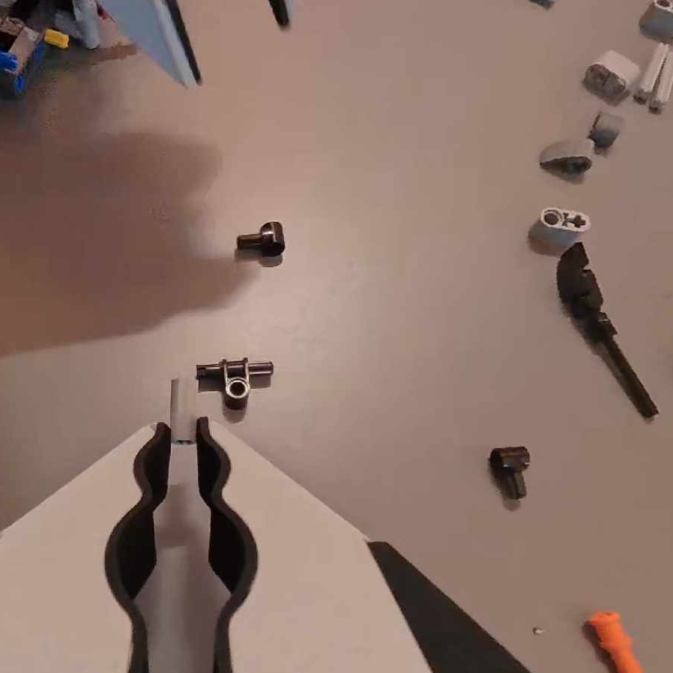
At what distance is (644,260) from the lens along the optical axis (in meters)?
0.24

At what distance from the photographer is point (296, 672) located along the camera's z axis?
0.221 ft

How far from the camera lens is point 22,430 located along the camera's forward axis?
0.17m

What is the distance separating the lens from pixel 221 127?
238 millimetres

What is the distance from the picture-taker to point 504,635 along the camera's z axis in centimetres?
17.0

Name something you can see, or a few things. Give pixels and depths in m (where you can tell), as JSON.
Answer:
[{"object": "small light-grey pin", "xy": [181, 409]}, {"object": "tabletop", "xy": [9, 249], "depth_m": 0.199}, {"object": "black cross-shaped connector", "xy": [235, 378], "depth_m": 0.184}, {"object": "small black pin", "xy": [262, 239], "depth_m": 0.211}]

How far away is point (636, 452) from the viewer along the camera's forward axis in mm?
206
